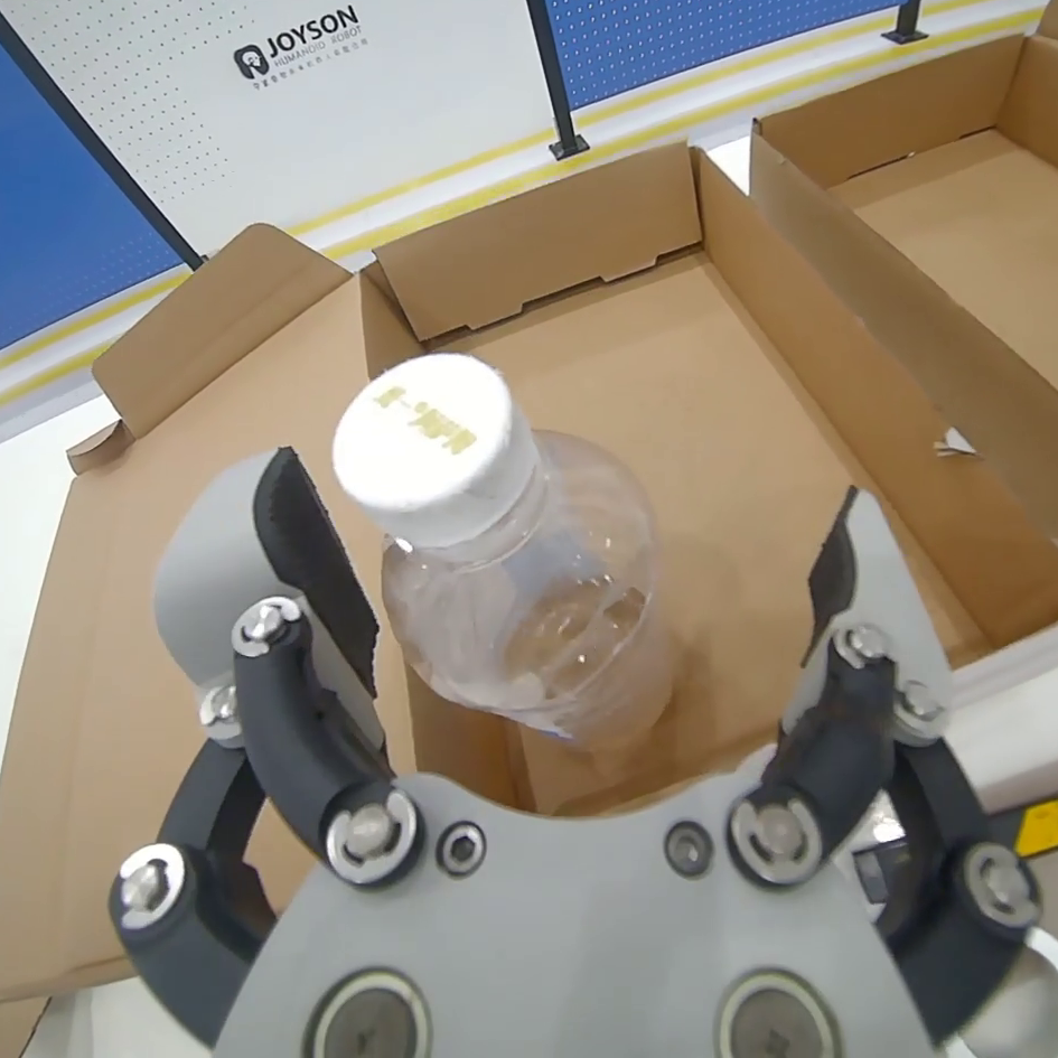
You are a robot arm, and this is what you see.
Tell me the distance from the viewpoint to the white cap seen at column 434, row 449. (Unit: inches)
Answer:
3.1 inches.
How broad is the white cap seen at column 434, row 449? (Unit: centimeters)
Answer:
3.2 centimeters.
